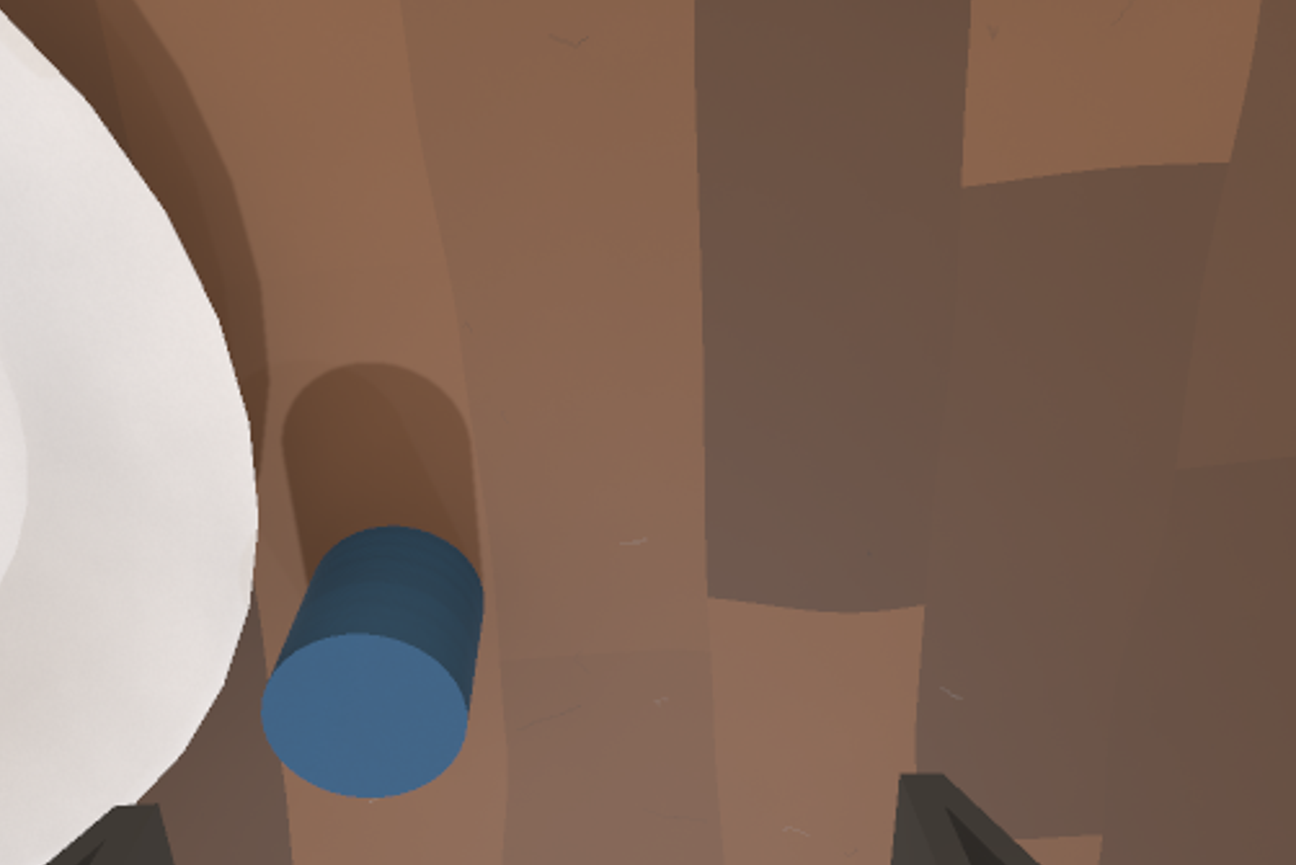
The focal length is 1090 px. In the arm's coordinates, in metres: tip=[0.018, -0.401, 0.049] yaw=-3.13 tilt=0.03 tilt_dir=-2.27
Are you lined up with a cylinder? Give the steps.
Cylinder: at (378, 664)
Spot straight below the gripper: (556, 451)
Error right in the picture ~ -0.030 m
Error up in the picture ~ -0.021 m
Picture right, in the arm's axes = (cos(yaw), sin(yaw)) = (cos(-3.13), sin(-3.13)) = (-1.000, -0.012)
Picture up, in the arm's axes = (-sin(yaw), cos(yaw)) = (0.012, -1.000)
Move = error right * picture right + error up * picture up = -0.030 * (-1.000, -0.012) + (-0.021) * (0.012, -1.000) = (0.030, 0.021) m
Target = tip + move = (0.018, -0.401) + (0.030, 0.021) = (0.048, -0.380) m
Length of the move = sqrt(0.030**2 + 0.021**2) = 0.037 m
Lined up (within 0.02 m)? 0.037 >= 0.02, so no
